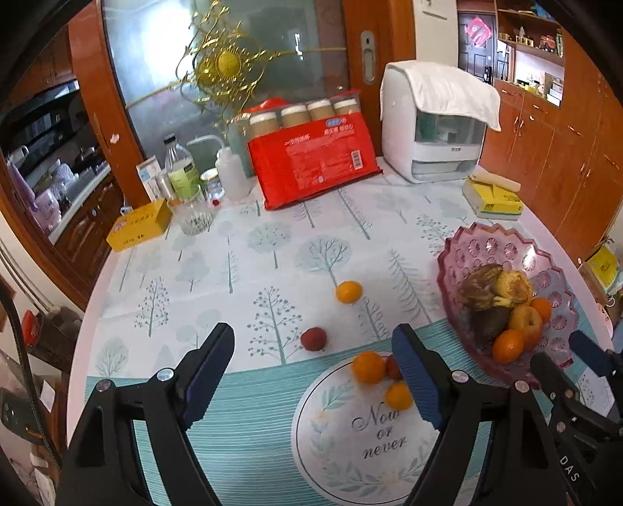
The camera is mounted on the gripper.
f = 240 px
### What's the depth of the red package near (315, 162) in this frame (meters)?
0.458 meters.

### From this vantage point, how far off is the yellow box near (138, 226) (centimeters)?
It's 46.8 centimeters away.

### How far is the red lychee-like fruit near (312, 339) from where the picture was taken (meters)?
Around 0.279 meters.

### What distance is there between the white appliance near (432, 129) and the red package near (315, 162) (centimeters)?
Around 27.3 centimeters.

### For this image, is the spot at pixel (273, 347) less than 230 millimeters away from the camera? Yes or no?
no

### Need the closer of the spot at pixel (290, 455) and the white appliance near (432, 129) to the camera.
Closer: the spot at pixel (290, 455)

